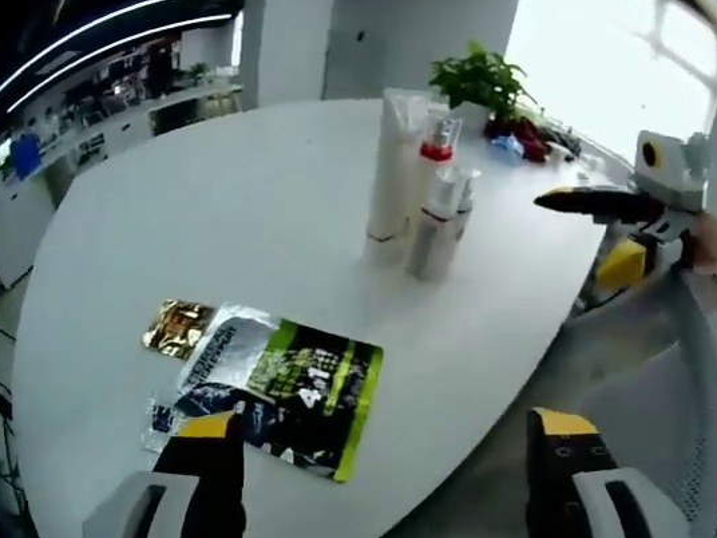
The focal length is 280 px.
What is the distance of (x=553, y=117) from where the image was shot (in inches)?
62.63

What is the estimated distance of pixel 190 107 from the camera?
89.08 inches

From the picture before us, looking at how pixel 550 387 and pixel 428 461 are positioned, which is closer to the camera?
pixel 428 461

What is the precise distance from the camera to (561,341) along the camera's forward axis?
26.2cm

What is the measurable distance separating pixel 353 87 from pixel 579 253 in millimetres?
3207

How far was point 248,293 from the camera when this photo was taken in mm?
271

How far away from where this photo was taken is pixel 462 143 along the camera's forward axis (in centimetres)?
78.0

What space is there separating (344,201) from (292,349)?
0.842 ft

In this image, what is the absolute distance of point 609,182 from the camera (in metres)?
1.045

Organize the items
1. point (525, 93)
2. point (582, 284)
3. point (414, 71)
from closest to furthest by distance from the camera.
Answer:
point (582, 284)
point (525, 93)
point (414, 71)

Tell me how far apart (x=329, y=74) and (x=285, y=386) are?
371.7 centimetres

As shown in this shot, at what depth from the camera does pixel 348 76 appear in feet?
9.091

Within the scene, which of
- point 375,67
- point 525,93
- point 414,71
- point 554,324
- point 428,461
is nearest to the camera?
point 428,461

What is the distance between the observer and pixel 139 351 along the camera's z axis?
20.5cm

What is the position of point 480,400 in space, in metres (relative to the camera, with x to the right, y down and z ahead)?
(0.104, 0.111, 0.206)

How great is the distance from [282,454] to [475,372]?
6.94 inches

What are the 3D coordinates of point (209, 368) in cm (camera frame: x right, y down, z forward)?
(-12.8, 8.1, 20.6)

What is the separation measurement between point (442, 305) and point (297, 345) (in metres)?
0.150

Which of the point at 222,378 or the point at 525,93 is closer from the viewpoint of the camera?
the point at 222,378

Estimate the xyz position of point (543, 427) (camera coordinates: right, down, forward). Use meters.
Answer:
(0.067, 0.057, 0.075)

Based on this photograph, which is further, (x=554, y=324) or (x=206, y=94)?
(x=206, y=94)

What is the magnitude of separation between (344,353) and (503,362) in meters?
0.152

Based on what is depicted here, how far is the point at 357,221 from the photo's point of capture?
380 mm
